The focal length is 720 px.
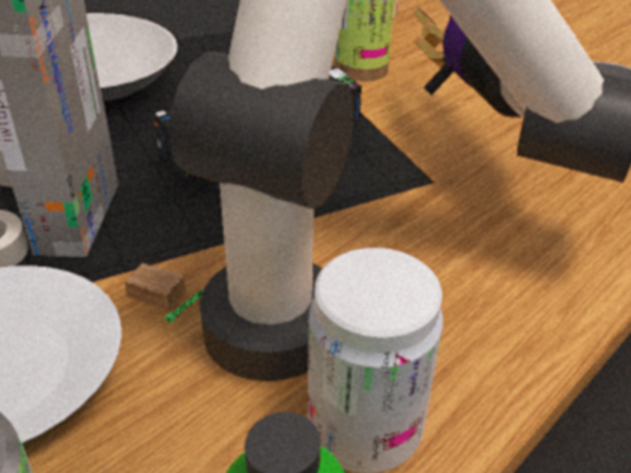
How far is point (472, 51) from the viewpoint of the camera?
0.531m

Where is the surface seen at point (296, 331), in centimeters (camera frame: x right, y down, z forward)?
(-1.0, 5.7, 44.4)

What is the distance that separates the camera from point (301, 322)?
0.450 meters

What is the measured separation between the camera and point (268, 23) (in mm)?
356

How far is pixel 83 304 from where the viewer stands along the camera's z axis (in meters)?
0.489

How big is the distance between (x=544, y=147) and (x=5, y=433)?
1.110 feet

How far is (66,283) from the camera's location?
49.9cm

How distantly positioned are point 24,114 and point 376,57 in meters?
0.388

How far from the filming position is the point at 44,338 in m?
0.481

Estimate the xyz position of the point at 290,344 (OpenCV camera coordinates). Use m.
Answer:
(-0.014, 0.064, 0.439)

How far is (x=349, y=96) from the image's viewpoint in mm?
386

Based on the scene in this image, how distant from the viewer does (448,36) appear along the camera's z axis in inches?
22.12
